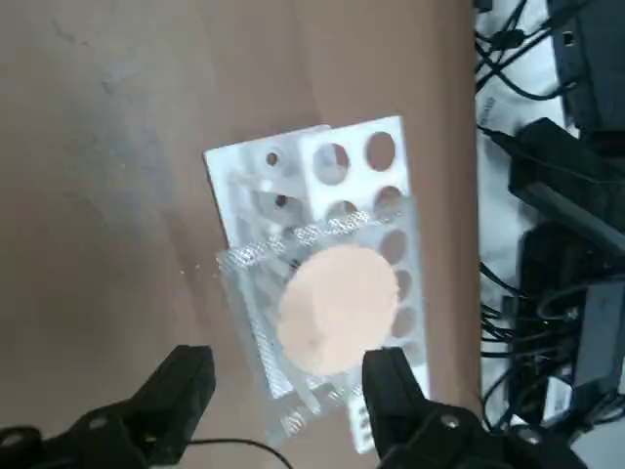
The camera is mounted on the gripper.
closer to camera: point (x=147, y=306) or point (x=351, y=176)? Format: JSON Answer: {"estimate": "point (x=351, y=176)"}
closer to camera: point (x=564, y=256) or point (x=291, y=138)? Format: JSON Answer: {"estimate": "point (x=291, y=138)"}
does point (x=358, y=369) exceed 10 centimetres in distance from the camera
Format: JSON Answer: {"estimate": true}
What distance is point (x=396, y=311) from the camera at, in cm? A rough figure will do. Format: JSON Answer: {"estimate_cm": 25}
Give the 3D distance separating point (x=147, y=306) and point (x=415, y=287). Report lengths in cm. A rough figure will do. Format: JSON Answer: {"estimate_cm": 19}
